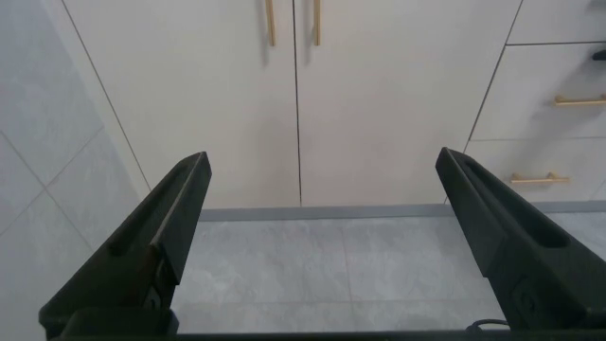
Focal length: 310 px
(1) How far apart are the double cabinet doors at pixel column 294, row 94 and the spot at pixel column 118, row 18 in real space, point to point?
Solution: 35 cm
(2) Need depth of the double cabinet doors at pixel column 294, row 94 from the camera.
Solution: 66 cm
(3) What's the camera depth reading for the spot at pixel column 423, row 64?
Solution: 62 cm
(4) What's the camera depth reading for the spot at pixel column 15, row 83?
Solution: 48 cm
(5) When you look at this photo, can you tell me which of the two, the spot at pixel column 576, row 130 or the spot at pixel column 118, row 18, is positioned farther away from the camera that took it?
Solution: the spot at pixel column 576, row 130
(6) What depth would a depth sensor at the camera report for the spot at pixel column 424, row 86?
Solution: 66 cm
